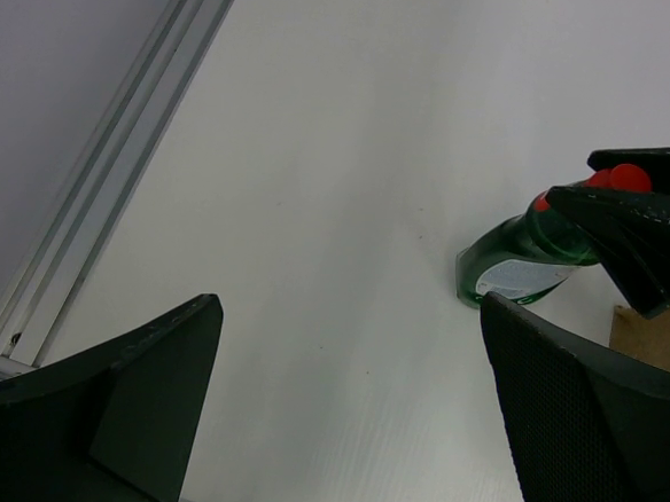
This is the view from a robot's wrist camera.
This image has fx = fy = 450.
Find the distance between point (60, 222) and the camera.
approximately 44.8 centimeters

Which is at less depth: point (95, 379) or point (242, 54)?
point (95, 379)

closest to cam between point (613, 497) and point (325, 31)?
point (613, 497)

